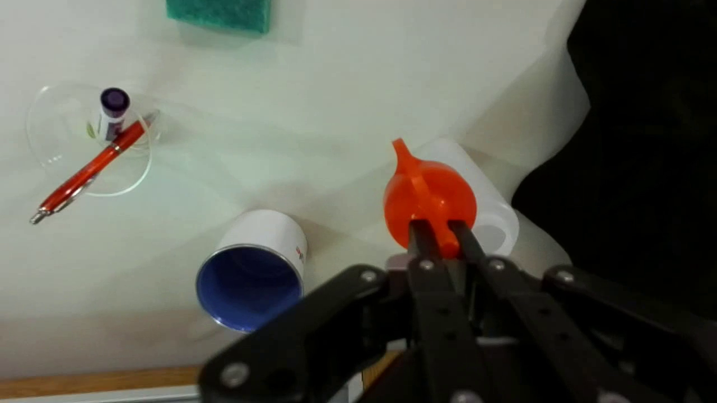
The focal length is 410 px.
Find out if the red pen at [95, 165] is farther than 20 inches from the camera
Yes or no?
No

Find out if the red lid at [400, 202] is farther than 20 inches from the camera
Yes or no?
No

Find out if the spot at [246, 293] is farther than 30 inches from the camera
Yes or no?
No

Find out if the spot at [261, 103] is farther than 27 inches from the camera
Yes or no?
No

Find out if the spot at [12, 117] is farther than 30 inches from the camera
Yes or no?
No

